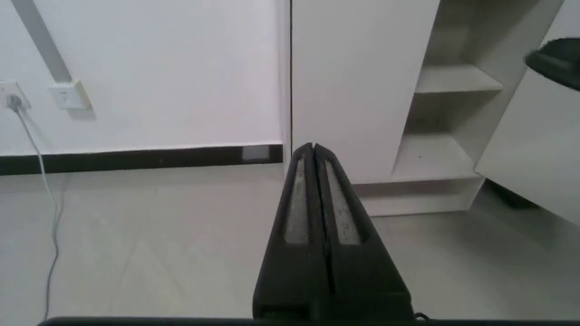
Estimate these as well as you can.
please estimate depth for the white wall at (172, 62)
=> 604 millimetres
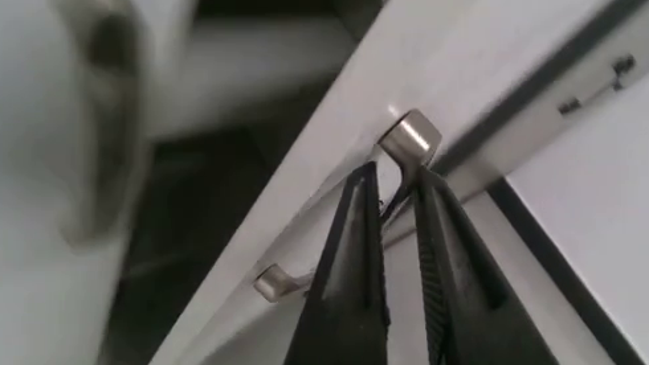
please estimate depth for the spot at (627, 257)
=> 885 millimetres
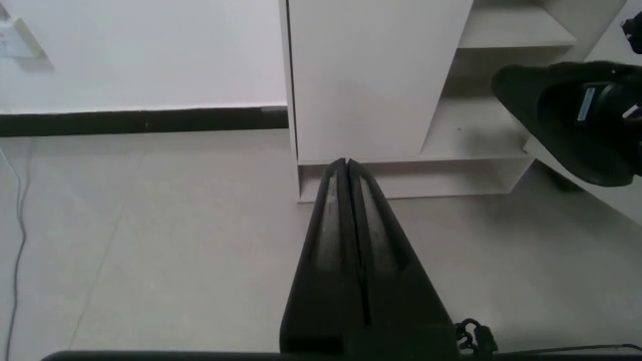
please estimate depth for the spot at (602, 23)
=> 377 millimetres
